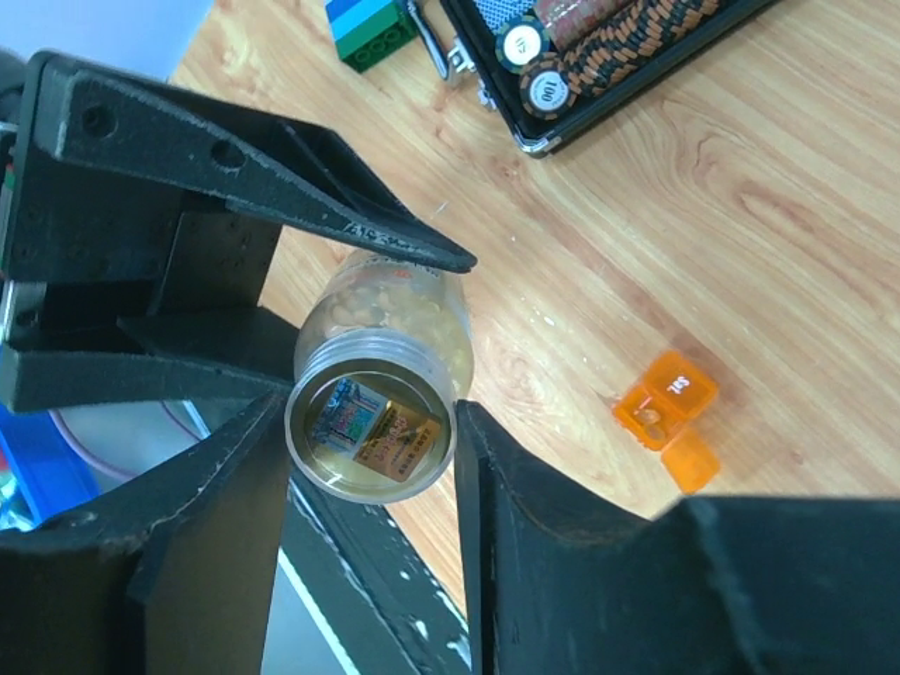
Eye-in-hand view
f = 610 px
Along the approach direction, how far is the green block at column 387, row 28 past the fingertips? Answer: Roughly 17.1 inches.
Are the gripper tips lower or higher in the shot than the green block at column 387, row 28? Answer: In the shot, the gripper tips appear lower than the green block at column 387, row 28.
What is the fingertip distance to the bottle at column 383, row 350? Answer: The gap is 0.8 inches.
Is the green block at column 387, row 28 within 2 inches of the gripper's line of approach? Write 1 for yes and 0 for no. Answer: 0
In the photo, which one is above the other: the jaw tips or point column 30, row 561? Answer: In the photo, the jaw tips are above point column 30, row 561.
